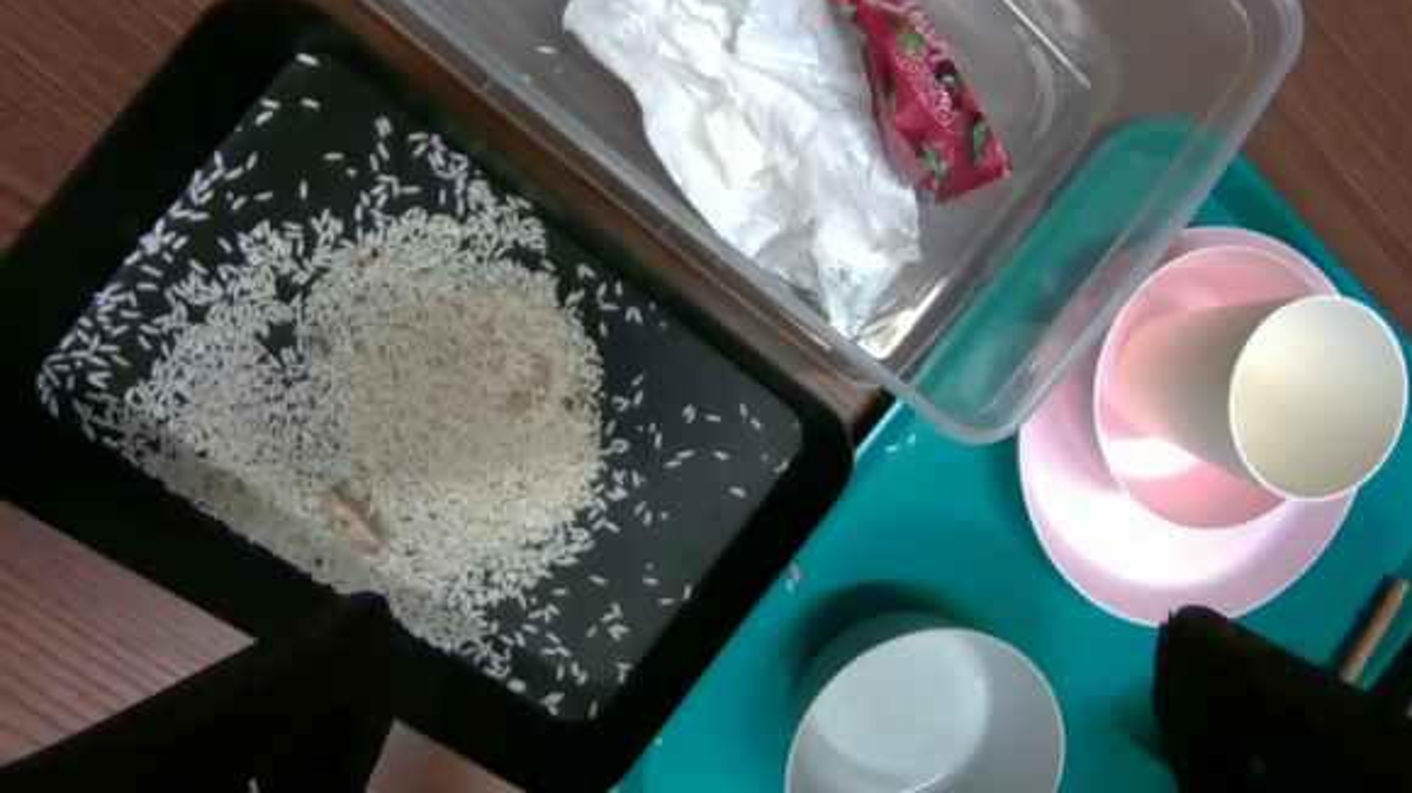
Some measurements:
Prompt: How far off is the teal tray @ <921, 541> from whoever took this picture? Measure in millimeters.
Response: About 360 millimeters.

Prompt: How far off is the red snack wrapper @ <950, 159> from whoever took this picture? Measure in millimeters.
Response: About 288 millimeters.

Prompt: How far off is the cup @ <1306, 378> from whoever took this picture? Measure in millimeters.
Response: About 302 millimeters.

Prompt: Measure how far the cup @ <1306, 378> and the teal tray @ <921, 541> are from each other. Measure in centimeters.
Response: About 16.8 centimeters.

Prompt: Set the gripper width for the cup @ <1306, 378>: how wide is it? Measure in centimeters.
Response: About 6.6 centimeters.

